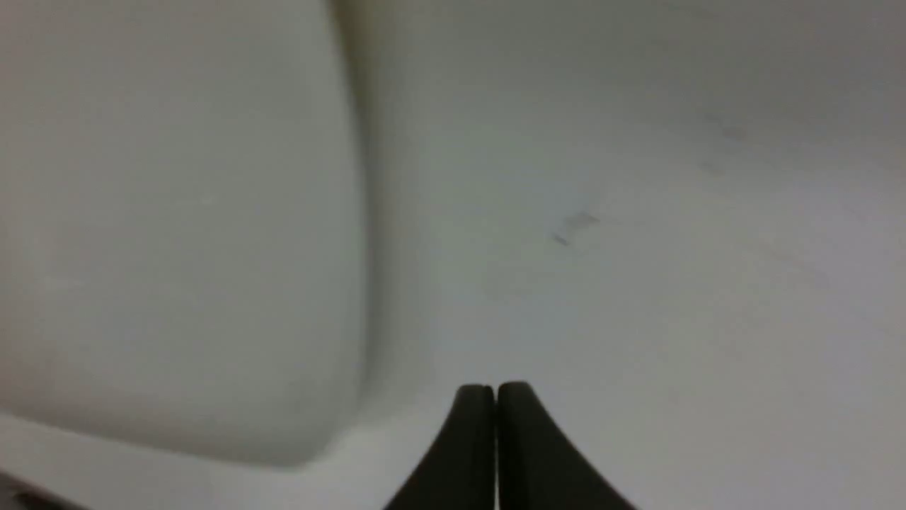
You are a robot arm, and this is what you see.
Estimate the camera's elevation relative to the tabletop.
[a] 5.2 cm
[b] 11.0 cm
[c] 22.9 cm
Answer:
c
